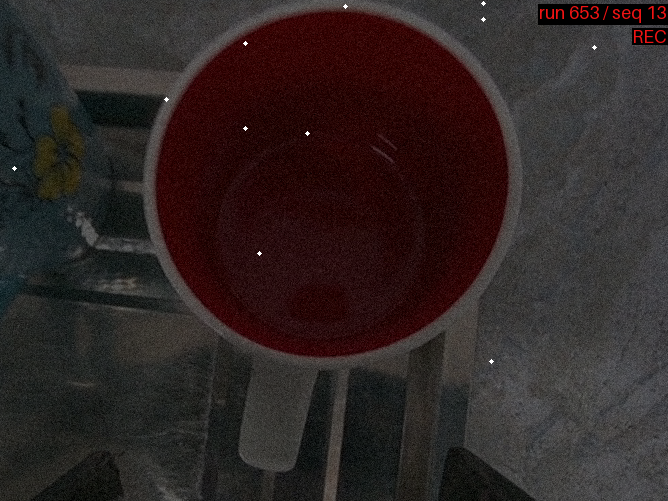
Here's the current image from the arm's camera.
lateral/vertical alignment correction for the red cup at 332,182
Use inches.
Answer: 0.7 in right, then 0.9 in up
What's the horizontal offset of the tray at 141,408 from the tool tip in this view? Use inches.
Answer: 2.0 in left
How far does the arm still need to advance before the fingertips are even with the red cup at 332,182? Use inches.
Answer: 4.6 in
